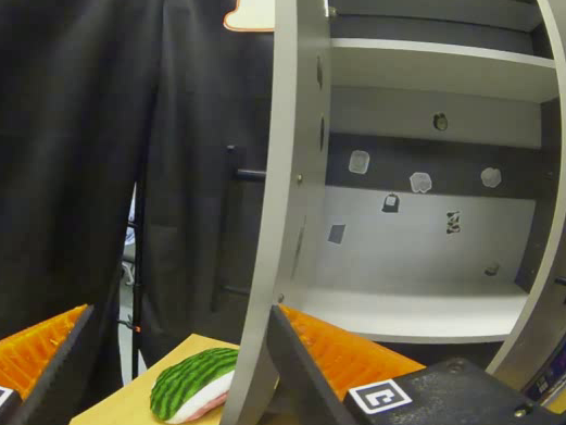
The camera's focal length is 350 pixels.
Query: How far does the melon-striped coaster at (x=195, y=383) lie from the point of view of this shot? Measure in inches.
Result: roughly 23.4 inches
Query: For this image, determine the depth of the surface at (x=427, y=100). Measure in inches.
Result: roughly 25.0 inches
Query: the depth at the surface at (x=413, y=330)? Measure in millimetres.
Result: roughly 487 millimetres
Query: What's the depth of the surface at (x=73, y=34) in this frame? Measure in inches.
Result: roughly 18.5 inches
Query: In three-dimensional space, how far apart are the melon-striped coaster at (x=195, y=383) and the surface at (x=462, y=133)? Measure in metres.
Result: roughly 0.754 metres
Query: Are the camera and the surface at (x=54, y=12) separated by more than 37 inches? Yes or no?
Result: no
